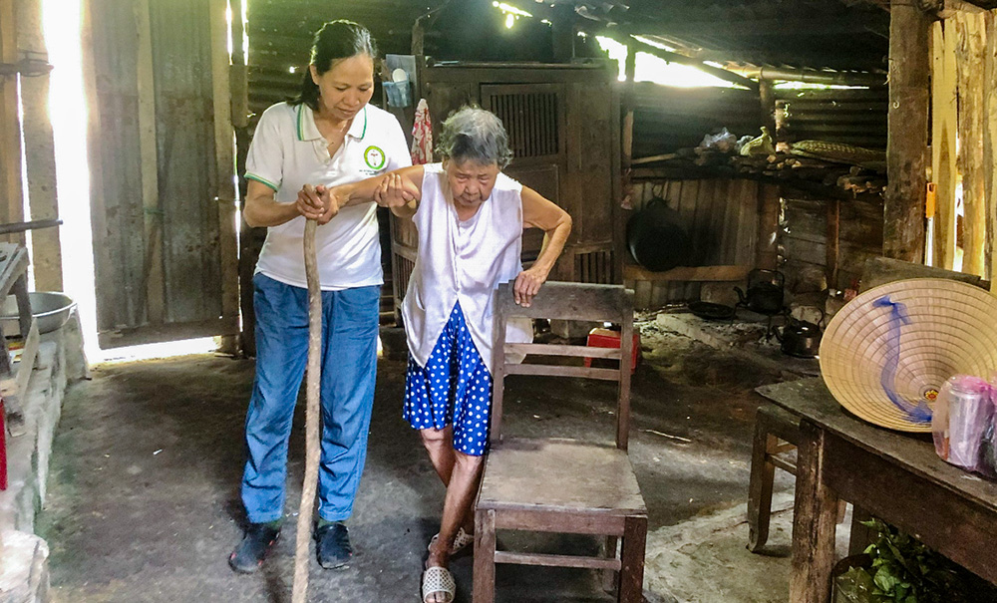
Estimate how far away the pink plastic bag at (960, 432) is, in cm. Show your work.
Endpoints: (964, 374), (964, 469)
True span ≈ 23.4 cm
Apparent span = 469 − 374 = 95 px
Focal length ≈ 810 px
Distance = focal length × true span ÷ apparent span = 810 × 23.4 ÷ 95 = 199.5 cm
